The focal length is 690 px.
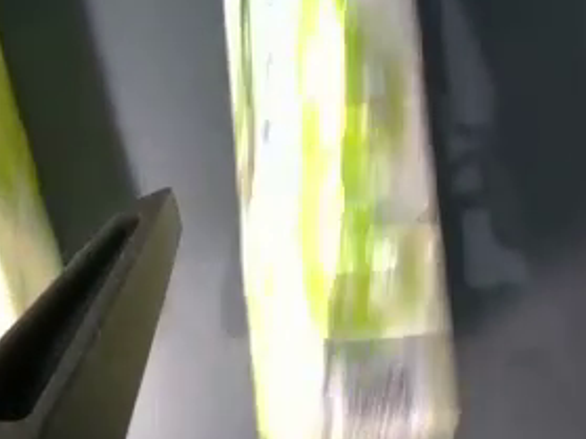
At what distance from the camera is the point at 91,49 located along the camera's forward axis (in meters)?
0.18

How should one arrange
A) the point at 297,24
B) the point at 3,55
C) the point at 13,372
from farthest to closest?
the point at 3,55
the point at 297,24
the point at 13,372

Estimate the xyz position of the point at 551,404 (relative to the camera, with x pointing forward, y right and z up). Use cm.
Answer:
(18.9, 7.4, -5.4)

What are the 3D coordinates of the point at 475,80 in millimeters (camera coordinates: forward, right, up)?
(189, 51, 39)

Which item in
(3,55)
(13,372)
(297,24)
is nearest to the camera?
(13,372)

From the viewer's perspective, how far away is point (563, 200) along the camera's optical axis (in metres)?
0.19

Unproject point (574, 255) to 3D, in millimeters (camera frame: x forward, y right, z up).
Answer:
(189, 81, -10)

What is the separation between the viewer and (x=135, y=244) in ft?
0.36

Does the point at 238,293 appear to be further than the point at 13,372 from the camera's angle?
Yes

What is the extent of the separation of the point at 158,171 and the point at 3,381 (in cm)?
10.2

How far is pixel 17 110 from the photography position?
182 millimetres

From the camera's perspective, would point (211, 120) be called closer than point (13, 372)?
No

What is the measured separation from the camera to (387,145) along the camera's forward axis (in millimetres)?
127

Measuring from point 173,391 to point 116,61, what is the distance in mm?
86

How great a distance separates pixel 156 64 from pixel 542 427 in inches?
5.73

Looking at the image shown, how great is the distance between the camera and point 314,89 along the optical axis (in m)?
0.13

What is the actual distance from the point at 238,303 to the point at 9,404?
102 millimetres

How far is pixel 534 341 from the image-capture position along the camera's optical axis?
18.9 cm

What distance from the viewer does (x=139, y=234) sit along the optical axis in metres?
0.11

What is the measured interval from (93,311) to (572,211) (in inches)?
5.63

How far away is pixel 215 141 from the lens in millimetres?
184

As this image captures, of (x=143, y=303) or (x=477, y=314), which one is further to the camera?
(x=477, y=314)

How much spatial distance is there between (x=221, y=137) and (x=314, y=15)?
6.4 cm
